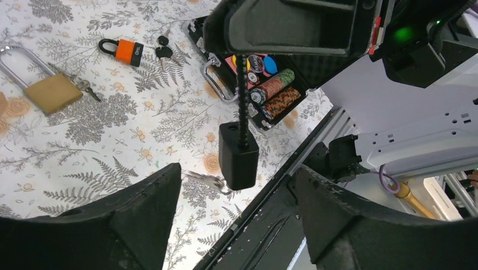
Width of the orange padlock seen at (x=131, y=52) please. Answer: 4.1 centimeters
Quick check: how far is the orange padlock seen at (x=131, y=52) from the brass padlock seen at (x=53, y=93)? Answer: 14.6 centimeters
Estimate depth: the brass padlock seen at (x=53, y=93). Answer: 35.3 centimeters
